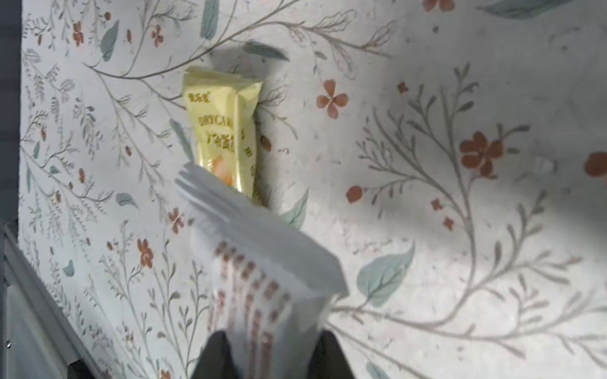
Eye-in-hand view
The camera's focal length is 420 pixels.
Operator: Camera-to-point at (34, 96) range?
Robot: about 37.1 cm
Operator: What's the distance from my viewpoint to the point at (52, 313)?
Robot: about 41.1 cm
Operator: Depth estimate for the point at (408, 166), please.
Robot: about 15.3 cm
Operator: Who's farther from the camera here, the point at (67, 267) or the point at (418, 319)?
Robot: the point at (67, 267)
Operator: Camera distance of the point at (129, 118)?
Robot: about 26.9 cm
